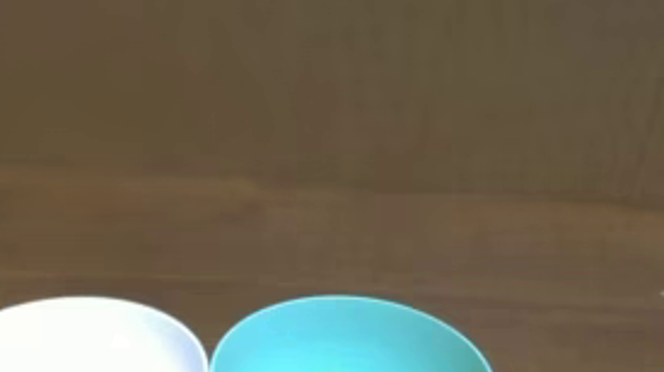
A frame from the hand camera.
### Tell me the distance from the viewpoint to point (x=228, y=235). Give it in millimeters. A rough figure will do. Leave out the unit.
539

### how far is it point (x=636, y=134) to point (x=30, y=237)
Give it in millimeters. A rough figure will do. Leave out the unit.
445

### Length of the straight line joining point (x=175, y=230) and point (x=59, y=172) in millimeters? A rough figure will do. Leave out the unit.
141

